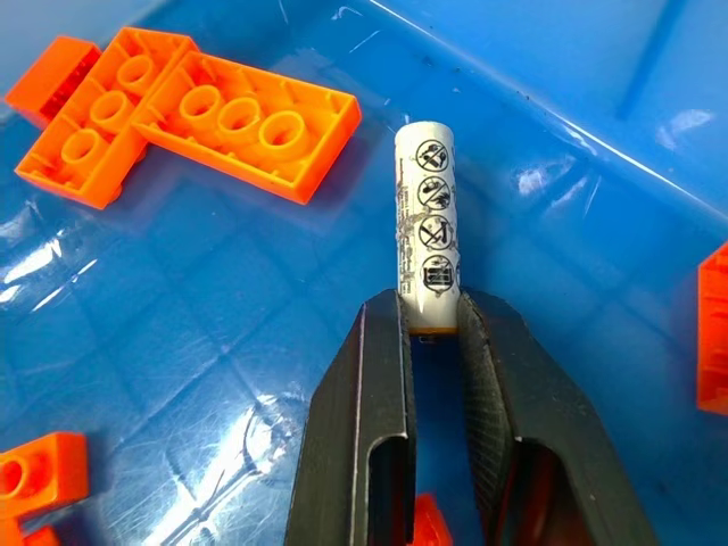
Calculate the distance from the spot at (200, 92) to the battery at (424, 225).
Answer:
Straight line: 0.084 m.
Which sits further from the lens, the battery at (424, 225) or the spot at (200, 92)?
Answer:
The more distant is the spot at (200, 92).
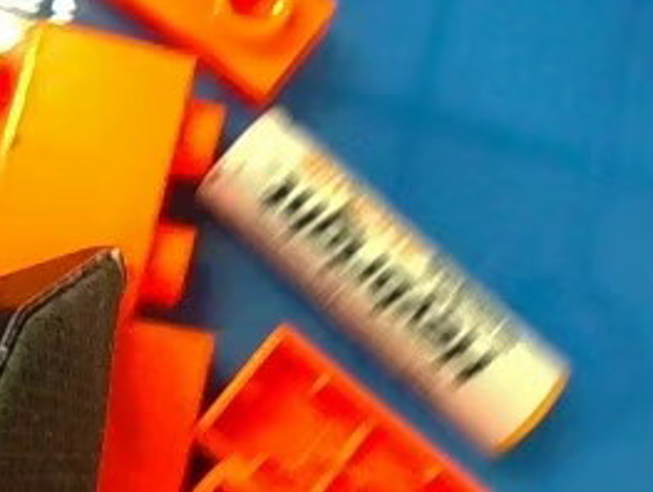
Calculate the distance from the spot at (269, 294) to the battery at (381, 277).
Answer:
Straight line: 0.016 m.
